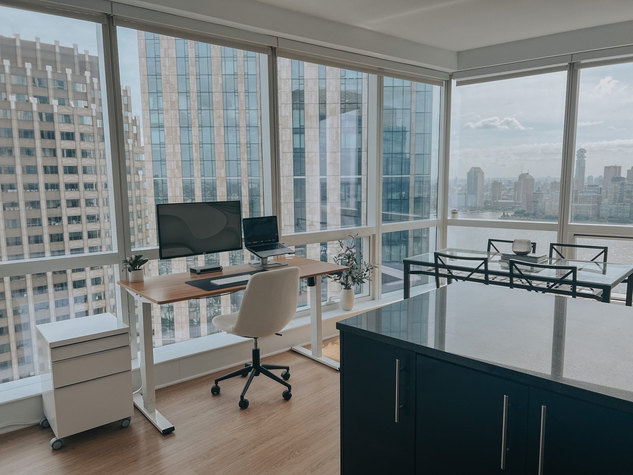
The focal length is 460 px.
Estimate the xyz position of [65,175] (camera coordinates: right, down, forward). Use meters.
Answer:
(-1.59, -0.39, 2.89)

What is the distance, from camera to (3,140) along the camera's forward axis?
2.66 m

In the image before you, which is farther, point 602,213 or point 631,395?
point 602,213

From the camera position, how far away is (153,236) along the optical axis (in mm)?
3297

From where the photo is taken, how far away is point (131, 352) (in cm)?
320

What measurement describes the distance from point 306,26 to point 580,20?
239 centimetres

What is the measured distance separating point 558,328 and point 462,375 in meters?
0.40

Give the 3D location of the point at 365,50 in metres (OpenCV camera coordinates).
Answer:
(0.45, -1.72, 4.20)

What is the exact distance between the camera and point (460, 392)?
1.31 metres

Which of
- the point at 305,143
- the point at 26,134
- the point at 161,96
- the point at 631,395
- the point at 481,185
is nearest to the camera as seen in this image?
the point at 631,395

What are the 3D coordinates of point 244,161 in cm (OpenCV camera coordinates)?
(-59, -62, 373)

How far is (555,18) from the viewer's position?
3902 mm

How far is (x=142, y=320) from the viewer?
2.74 meters

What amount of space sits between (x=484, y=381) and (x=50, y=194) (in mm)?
2738

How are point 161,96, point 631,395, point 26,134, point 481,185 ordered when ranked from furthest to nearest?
point 481,185, point 161,96, point 26,134, point 631,395

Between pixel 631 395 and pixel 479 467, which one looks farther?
pixel 479 467

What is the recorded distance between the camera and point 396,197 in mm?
5008

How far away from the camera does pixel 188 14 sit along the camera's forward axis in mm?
3117

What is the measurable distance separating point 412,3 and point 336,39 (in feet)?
2.41

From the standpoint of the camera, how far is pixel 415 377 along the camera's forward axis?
4.63ft

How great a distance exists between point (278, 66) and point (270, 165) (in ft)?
2.84

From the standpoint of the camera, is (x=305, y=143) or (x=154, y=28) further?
(x=305, y=143)

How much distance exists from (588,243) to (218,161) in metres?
3.69
